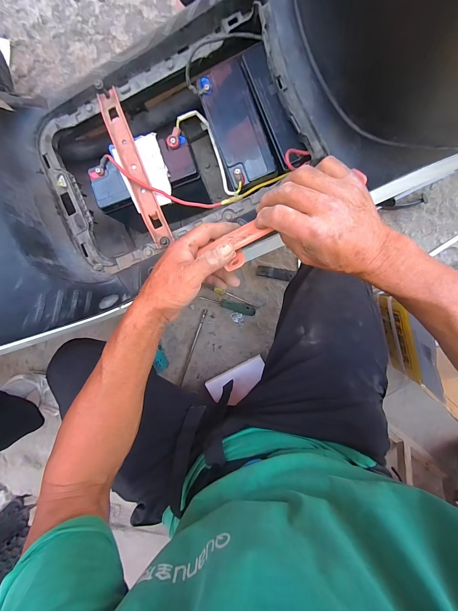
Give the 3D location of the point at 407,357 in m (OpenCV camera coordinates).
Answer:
(0.378, 0.109, 0.551)

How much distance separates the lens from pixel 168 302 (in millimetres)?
292

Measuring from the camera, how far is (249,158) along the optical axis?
0.398 metres

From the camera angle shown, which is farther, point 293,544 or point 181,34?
point 181,34

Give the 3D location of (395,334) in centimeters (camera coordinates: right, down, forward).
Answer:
(36.5, 6.4, 56.8)

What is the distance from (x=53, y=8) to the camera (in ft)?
2.438

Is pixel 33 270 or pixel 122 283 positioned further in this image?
pixel 122 283

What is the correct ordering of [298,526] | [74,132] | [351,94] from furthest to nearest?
1. [74,132]
2. [351,94]
3. [298,526]

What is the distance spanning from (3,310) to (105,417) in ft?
0.624

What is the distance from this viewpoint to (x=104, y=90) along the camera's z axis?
407 mm

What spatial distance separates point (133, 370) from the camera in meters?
0.314

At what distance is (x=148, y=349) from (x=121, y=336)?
38 millimetres

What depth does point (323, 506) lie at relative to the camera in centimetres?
25.5

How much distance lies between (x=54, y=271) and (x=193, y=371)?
49.9 cm

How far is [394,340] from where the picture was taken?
0.582 m

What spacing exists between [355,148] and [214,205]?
212mm

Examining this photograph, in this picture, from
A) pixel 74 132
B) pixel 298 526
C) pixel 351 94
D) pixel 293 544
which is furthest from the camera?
pixel 74 132

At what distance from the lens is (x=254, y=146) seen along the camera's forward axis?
393 millimetres

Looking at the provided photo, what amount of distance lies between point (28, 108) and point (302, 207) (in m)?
0.471

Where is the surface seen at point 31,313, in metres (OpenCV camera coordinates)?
(-0.268, 0.011, 0.352)

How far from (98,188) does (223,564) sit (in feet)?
1.648

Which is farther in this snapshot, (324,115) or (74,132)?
(74,132)

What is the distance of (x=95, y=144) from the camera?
521 mm
